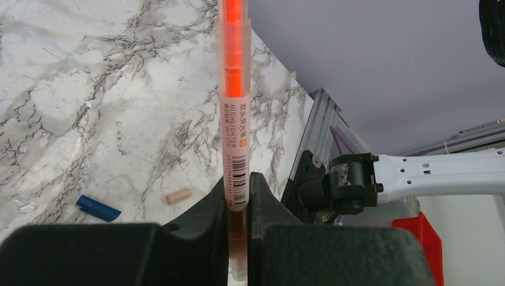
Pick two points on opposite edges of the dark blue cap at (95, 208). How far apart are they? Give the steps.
Real span: about 4.0 cm
Endpoints: (77, 201), (116, 217)
Span in the image = sqrt((116 - 77)^2 + (217 - 201)^2) = 42 px
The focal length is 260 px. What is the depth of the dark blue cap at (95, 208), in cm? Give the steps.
Distance from the camera = focal length * real span / span in the image = 260 * 4.0 / 42 = 24.8 cm
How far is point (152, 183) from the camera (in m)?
0.316
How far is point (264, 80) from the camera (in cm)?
53.3
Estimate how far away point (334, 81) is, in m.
0.643
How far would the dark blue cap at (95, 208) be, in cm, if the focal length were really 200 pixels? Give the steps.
Distance from the camera = focal length * real span / span in the image = 200 * 4.0 / 42 = 19.0 cm
